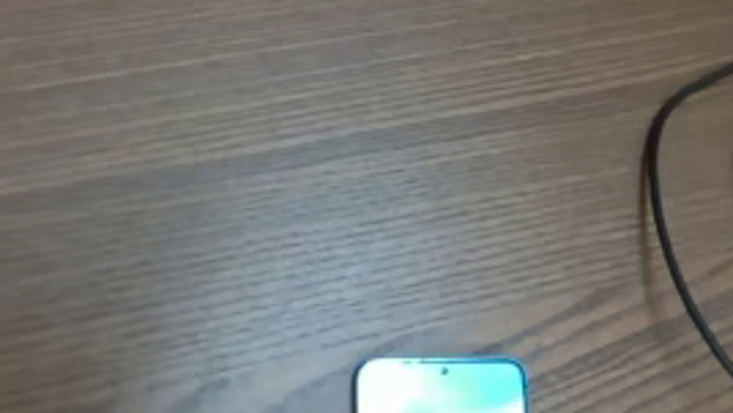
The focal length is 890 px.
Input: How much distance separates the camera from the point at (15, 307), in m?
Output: 0.362 metres
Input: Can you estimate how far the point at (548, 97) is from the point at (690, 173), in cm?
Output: 8.2 centimetres
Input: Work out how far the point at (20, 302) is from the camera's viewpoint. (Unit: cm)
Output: 36.3 centimetres
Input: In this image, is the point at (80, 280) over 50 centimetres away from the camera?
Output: nope
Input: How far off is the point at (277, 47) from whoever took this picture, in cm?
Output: 41.0 centimetres
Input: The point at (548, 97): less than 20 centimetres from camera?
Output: nope
